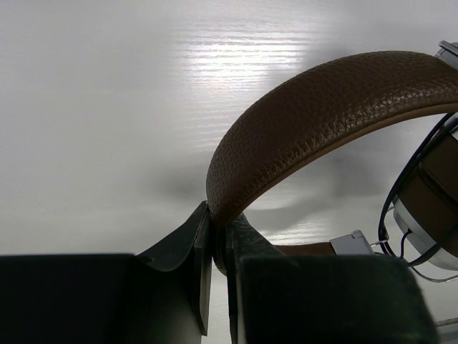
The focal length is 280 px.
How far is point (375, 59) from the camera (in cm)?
9.5
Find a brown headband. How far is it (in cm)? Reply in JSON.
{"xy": [348, 97], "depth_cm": 8.9}
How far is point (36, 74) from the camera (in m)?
0.188
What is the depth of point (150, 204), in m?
0.214
